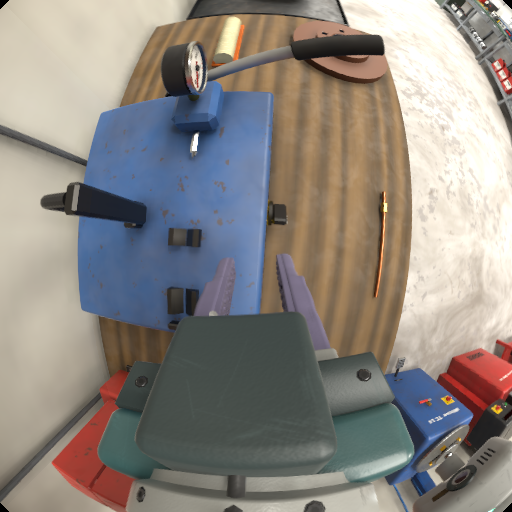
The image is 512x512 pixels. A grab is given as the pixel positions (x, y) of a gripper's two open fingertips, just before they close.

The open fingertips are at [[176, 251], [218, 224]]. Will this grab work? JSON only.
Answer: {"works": false, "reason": "slips"}

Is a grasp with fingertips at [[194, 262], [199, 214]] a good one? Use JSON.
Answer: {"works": true}

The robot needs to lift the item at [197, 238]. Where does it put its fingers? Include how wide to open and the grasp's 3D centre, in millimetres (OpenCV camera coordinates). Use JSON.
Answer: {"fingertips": [[195, 210], [199, 265]], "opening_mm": 69, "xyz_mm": [-74, -22, 259]}

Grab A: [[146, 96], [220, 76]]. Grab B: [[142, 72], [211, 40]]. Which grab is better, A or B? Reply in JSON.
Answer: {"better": "A", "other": "misses"}

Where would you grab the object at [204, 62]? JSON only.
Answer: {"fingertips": [[157, 74], [216, 64]]}

